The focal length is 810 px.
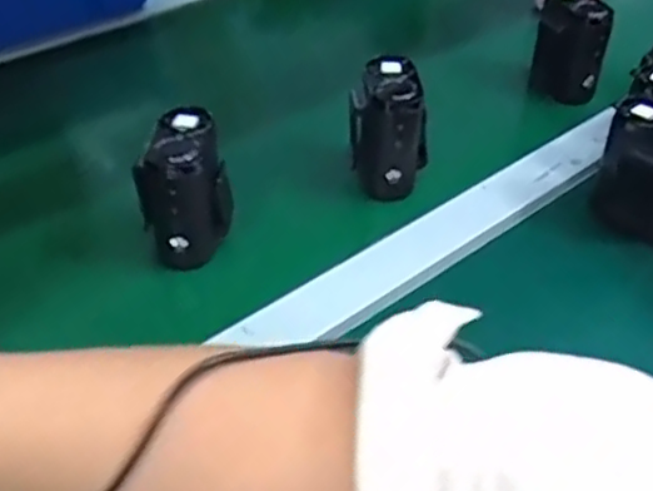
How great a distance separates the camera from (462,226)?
579 mm

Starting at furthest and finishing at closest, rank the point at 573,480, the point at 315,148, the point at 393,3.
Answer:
the point at 315,148, the point at 393,3, the point at 573,480

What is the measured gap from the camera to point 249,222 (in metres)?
1.212

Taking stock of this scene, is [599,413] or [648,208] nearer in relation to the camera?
[599,413]

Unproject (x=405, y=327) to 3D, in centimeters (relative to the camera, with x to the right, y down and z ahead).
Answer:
(2.7, 2.8, 27.9)

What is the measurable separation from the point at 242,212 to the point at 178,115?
69.8cm

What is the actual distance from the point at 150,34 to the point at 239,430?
0.633 m

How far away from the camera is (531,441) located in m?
0.259

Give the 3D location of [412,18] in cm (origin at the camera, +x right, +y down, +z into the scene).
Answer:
(11.3, -30.0, 106.2)

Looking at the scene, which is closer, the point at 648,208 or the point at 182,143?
the point at 182,143

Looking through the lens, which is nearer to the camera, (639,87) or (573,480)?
(573,480)

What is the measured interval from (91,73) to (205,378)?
594 millimetres

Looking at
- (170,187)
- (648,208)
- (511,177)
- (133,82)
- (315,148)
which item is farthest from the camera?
(315,148)

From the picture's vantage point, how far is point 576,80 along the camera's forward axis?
2.301 ft

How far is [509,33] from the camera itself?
3.538ft

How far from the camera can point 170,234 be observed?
50.5 cm

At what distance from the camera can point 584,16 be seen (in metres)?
0.669

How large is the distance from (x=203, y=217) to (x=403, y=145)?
14.6 centimetres

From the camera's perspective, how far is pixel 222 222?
1.725 ft

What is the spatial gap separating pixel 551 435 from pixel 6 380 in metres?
0.182

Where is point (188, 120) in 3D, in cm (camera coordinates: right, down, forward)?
(-8.6, -7.8, 50.7)

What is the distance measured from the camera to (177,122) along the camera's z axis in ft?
1.665

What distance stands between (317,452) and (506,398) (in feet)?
0.214
